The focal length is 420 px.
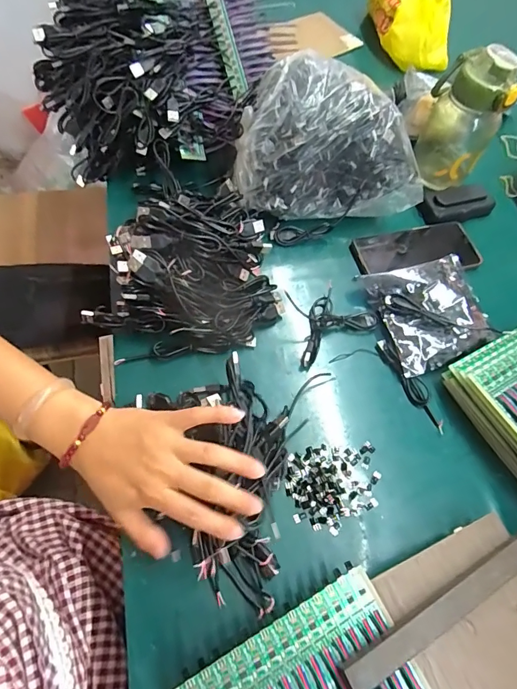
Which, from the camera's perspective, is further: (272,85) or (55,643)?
(272,85)

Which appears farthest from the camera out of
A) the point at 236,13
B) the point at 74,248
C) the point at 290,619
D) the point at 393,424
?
the point at 74,248

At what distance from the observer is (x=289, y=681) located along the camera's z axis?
30.5 centimetres

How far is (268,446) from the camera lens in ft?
1.29

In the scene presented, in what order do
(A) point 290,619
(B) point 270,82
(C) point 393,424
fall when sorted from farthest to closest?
1. (B) point 270,82
2. (C) point 393,424
3. (A) point 290,619

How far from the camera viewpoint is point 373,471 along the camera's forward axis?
16.45 inches

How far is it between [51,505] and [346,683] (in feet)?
1.14

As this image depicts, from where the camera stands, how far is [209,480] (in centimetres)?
33.4

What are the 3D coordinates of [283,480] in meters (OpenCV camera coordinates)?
(0.024, 0.130, 0.401)

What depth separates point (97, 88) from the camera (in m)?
0.50

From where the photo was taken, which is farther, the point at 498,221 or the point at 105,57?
the point at 498,221

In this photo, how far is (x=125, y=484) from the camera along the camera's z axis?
34.0 cm

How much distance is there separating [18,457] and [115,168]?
26.75 inches

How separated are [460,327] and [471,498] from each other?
0.602 ft

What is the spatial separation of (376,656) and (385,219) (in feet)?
1.59

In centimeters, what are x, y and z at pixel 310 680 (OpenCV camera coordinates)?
(3.8, 24.5, 30.7)

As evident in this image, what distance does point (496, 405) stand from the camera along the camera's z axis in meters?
0.42

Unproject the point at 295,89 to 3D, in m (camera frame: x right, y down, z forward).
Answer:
(0.041, -0.281, 0.467)

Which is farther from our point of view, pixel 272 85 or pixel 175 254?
pixel 272 85

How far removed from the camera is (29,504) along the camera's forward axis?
471 millimetres

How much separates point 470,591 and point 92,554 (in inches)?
14.22

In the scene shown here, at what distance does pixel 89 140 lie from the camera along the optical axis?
523mm

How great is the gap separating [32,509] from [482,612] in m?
0.45
